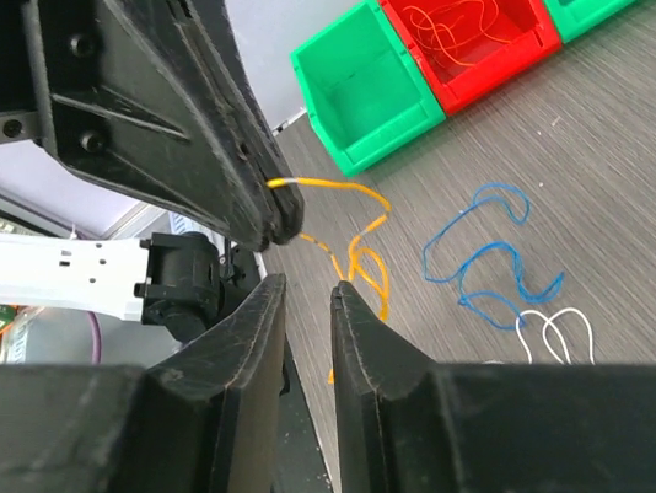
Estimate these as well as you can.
What is the depth value of the spot at x=376, y=384?
About 7.1 centimetres.

The spot at x=550, y=1 or the spot at x=338, y=143, which one's closer?
Looks like the spot at x=550, y=1.

Report the depth value at the spot at x=632, y=332.
Close to 34.6 centimetres.

Note to self: check how much farther the spot at x=579, y=17 is from the camera than the spot at x=179, y=151.
29.4 centimetres farther.

how far away is the spot at x=376, y=384 from the spot at x=550, y=1
Looks like 46.8 centimetres.

Compute the depth of the spot at x=552, y=159 in camera coordinates.
Roughly 43.0 centimetres from the viewpoint.

How far does the spot at x=579, y=17 sit from the spot at x=632, y=332?
Roughly 28.0 centimetres in a straight line.

